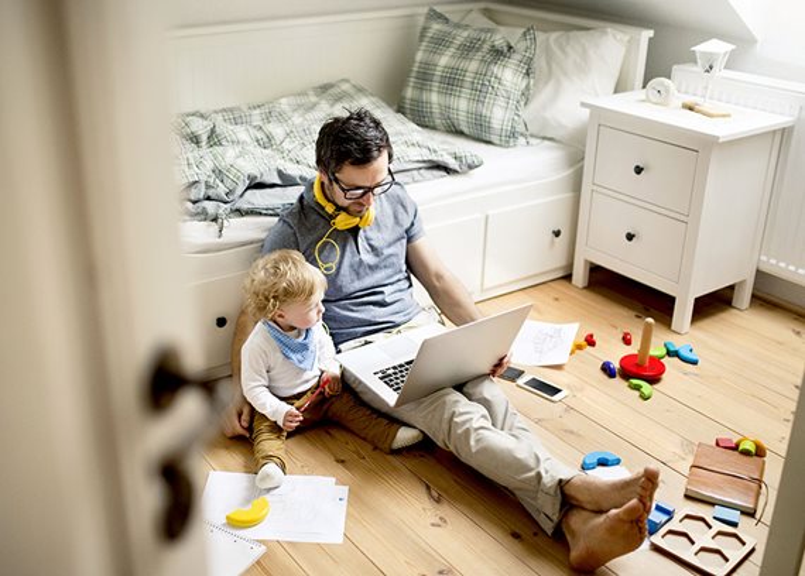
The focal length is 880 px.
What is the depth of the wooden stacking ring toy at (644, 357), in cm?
238.7
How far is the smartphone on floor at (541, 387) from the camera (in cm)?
233.2
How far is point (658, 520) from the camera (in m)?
1.85
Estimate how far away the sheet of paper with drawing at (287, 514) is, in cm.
185.8
